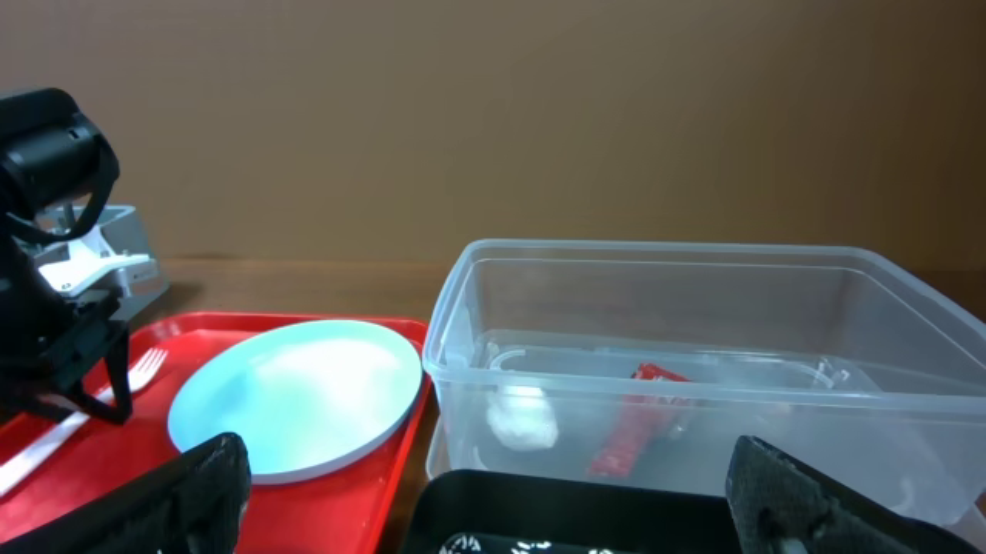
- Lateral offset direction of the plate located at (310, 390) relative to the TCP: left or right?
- Left
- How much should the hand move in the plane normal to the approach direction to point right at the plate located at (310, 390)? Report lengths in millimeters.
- 145 millimeters left, then 179 millimeters down
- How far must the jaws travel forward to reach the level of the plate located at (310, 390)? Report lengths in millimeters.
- 253 millimeters
